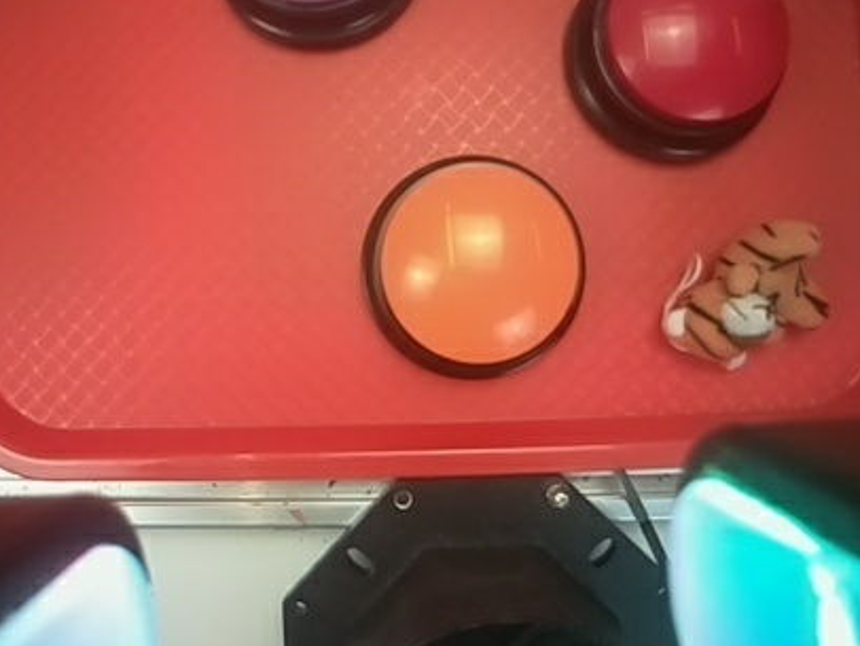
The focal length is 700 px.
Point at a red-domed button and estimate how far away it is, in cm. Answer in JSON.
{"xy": [693, 34], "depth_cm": 25.8}
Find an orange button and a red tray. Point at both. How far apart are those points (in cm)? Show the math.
Orange button: at (475, 259), depth: about 25.9 cm
Red tray: at (98, 367), depth: about 28.3 cm
Gap in the image plane: about 15.8 cm
Depth gap = 28.3 - 25.9 = 2.4 cm
Distance = sqrt(gap in the image plane^2 + depth gap^2) = sqrt(15.8^2 + 2.4^2) = 16.0 cm
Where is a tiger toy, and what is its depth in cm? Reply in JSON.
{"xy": [750, 295], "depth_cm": 25.9}
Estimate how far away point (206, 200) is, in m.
0.288
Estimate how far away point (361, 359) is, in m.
0.286
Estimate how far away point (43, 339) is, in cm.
28.3
